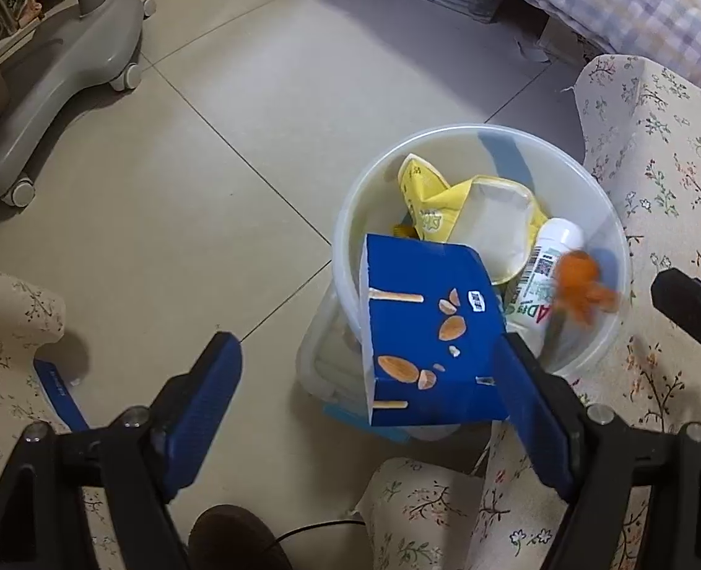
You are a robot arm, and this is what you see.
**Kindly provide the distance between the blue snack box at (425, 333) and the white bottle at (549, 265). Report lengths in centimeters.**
Around 11.3 centimeters

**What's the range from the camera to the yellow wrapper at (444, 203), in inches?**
Around 8.2 inches

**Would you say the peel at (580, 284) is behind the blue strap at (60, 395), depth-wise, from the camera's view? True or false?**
False

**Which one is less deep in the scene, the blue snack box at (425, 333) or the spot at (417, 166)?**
The blue snack box at (425, 333)

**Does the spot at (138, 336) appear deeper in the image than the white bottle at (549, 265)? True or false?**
True

